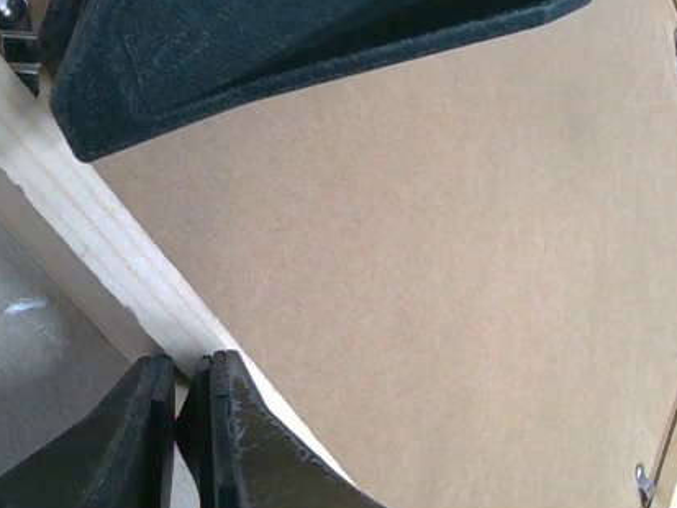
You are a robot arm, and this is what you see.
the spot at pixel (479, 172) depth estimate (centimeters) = 24.6
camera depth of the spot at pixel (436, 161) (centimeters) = 22.8
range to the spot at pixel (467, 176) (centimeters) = 24.0
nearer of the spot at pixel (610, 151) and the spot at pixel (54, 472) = spot at pixel (54, 472)
